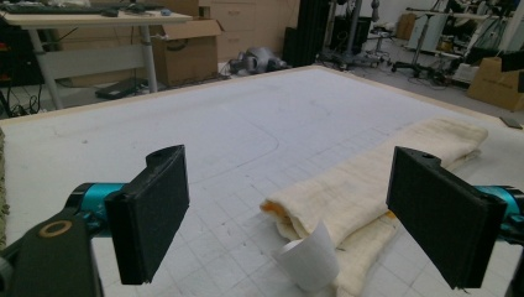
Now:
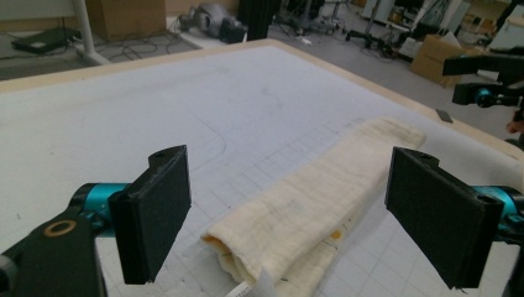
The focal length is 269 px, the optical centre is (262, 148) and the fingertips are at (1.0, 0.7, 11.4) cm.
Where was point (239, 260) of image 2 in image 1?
[296, 220]
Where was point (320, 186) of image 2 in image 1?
[373, 171]
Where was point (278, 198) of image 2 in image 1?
[332, 179]
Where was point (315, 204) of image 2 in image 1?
[369, 185]
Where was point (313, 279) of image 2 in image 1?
[371, 249]
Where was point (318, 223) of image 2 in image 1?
[373, 199]
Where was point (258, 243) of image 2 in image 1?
[314, 214]
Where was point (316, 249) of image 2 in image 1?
[373, 226]
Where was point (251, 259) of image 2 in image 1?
[308, 221]
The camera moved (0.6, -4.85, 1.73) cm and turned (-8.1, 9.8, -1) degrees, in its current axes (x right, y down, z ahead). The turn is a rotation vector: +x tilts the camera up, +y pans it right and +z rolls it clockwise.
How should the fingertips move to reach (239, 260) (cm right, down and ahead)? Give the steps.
In image 1: (296, 220)
Lens distortion: small
Without the rotation = (296, 220) rotated by (8.1, -9.8, 1) degrees = (249, 180)
Shift in y = 180 - 260 = -80 px
Pixels from centre = 180 - 148 = 32 px
Depth = (focal length · move down - pixels from centre · move ahead) / shift = (269 · (-4.85) - 32 · 1.73) / (-80) = (-1304.65 - 55.36) / (-80) = -1360.01 / (-80) = 17.0 cm
Right of the camera = (x - centre x) · depth / focal length = (239 - 262) · 17.0 / 269 = -1.5 cm
Down from the camera = (y - centre y) · depth / focal length = (260 - 148) · 17.0 / 269 = 7.1 cm
Offset = (right, down, depth) - fingertips = (-1.5, 7.1, 17.0) - (1.0, 0.7, 11.4) = (-2.5, 6.4, 5.6) cm
Between the fingers? no
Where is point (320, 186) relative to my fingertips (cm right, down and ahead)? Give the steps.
In image 1: (373, 171)
Lens distortion: small
Without the rotation = (373, 171) rotated by (8.1, -9.8, 1) degrees = (322, 134)
Shift in y = 134 - 186 = -52 px
Pixels from centre = 134 - 148 = -14 px
Depth = (focal length · move down - pixels from centre · move ahead) / shift = (269 · (-4.85) - (-14) · 1.73) / (-52) = (-1304.65 - (-24.22)) / (-52) = -1280.43 / (-52) = 24.6 cm
Right of the camera = (x - centre x) · depth / focal length = (320 - 262) · 24.6 / 269 = 5.3 cm
Down from the camera = (y - centre y) · depth / focal length = (186 - 148) · 24.6 / 269 = 3.5 cm
Offset = (right, down, depth) - fingertips = (5.3, 3.5, 24.6) - (1.0, 0.7, 11.4) = (4.3, 2.8, 13.2) cm
Between the fingers? no
